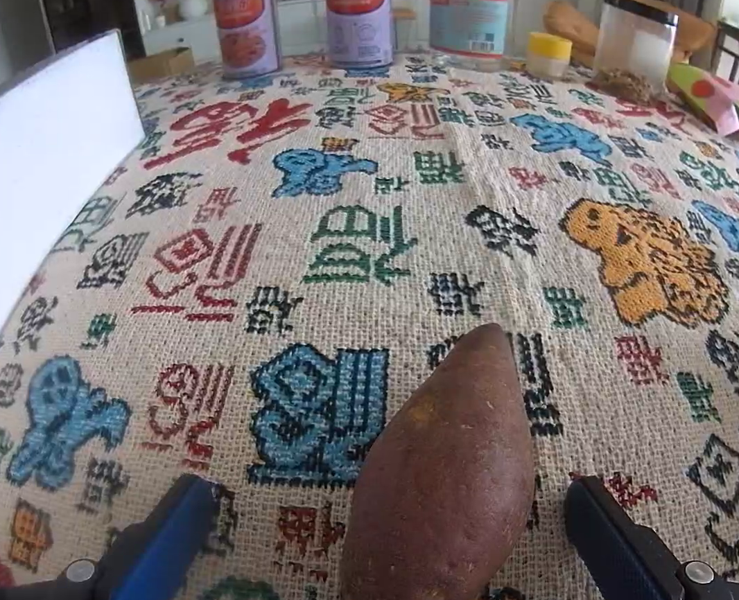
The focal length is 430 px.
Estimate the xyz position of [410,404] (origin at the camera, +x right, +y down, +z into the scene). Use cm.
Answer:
(1.0, 2.4, 9.7)

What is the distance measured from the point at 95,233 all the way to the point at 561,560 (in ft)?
0.867

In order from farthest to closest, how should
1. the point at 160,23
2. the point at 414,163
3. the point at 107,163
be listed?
the point at 160,23 → the point at 107,163 → the point at 414,163

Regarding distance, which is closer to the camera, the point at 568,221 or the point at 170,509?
the point at 170,509

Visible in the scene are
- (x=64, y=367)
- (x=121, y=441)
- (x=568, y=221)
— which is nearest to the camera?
(x=121, y=441)

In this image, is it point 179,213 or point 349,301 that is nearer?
point 349,301

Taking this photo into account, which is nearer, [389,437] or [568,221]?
[389,437]

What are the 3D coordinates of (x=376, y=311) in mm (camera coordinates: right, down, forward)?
(3, 4, 154)

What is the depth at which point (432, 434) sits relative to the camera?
8.7 centimetres

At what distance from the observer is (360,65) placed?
37.6 centimetres

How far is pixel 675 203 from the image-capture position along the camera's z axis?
8.19 inches

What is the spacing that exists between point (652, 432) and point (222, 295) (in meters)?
0.166

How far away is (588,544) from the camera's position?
82 millimetres

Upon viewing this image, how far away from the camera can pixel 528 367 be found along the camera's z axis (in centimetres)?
13.4

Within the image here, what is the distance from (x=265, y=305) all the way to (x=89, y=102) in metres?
0.213

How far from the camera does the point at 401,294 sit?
160 millimetres

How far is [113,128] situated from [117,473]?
25.5cm

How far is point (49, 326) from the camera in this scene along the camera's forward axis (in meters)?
0.160

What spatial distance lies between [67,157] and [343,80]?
24.1 cm

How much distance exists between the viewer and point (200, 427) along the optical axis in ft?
0.406

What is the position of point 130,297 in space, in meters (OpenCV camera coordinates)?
(-0.105, -0.004, 0.168)

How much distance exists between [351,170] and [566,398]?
6.41 inches

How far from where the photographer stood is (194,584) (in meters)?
0.089
